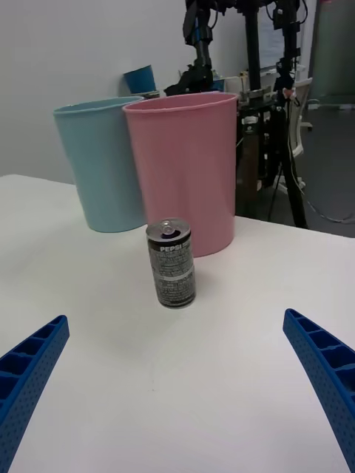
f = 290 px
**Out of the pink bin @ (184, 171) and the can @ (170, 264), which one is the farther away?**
That's the pink bin.

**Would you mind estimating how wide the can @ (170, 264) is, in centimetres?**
Roughly 5.0 cm.

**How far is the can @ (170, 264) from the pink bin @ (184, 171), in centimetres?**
Close to 13.2 cm.

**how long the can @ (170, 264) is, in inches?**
4.4 in.

